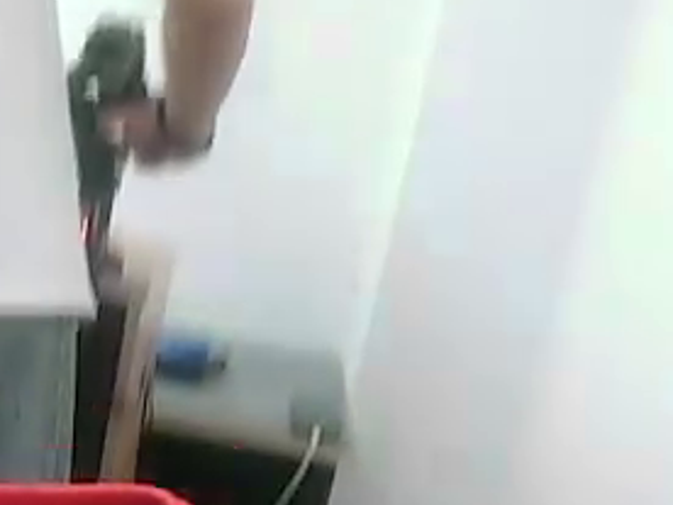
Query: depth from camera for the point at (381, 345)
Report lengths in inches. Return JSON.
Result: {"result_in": 88.7}
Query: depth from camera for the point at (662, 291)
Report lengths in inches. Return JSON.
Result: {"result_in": 55.9}
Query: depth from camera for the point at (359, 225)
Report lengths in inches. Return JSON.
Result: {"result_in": 93.2}
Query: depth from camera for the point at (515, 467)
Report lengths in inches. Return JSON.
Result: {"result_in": 64.8}
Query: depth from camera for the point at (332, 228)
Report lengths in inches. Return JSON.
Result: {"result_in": 93.3}
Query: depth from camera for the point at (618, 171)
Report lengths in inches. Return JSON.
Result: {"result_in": 62.2}
